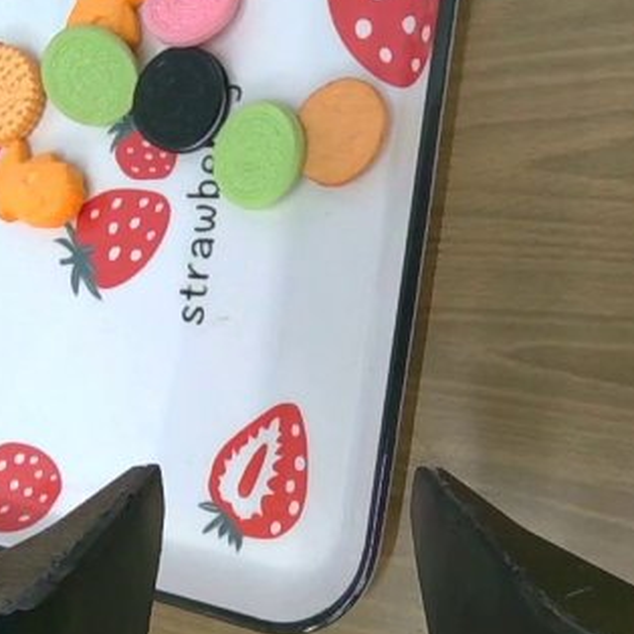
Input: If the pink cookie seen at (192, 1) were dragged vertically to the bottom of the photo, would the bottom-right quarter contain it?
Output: no
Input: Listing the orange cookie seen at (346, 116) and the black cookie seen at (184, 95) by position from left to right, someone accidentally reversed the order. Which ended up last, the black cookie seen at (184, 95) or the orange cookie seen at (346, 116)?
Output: the black cookie
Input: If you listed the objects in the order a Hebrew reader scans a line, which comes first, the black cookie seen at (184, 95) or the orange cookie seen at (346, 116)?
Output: the orange cookie
